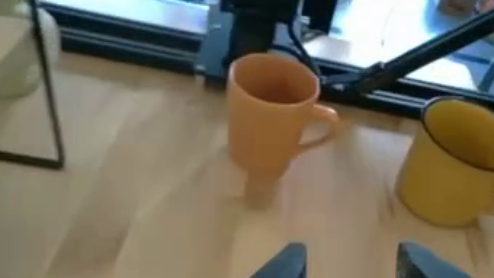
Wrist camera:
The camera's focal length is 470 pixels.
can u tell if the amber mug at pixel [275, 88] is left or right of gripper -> Left.
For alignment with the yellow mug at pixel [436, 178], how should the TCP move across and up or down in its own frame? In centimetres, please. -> Right by 11.8 cm; down by 10.5 cm.
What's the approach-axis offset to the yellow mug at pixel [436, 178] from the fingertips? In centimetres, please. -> 34.4 cm.
